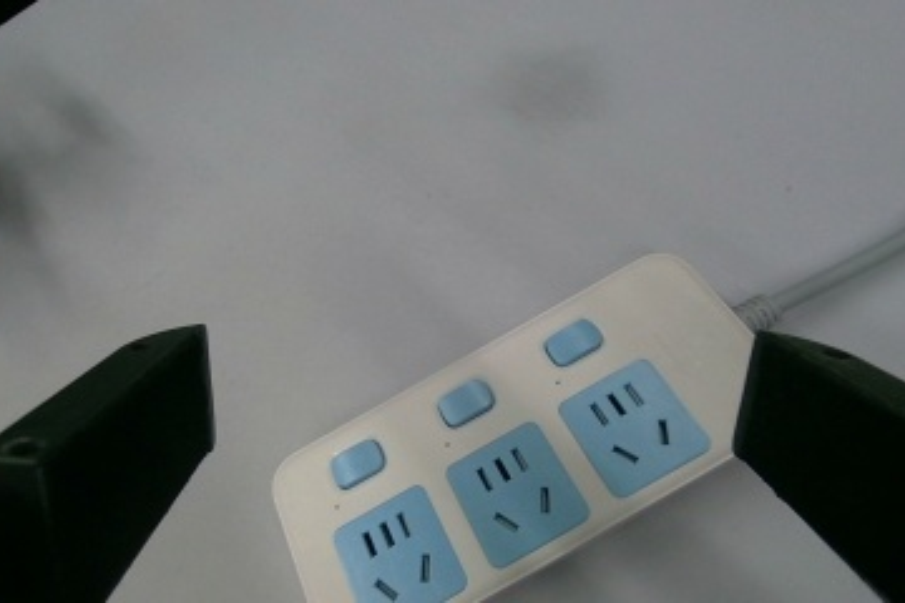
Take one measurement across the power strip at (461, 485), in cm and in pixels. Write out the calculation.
Physical size ≈ 16.4 cm
Endpoints: (300, 576), (743, 327)
Apparent size = √((743 − 300)² + (576 − 327)²) = 508 px
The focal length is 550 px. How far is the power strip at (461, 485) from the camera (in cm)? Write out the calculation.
Depth = focal length × physical size ÷ apparent size = 550 × 16.4 ÷ 508 = 17.8 cm
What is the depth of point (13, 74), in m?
0.411
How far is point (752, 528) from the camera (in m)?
0.175
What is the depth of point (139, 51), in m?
0.384
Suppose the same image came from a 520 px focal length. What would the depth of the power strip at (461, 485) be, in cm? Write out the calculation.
Depth = focal length × physical size ÷ apparent size = 520 × 16.4 ÷ 508 = 16.8 cm
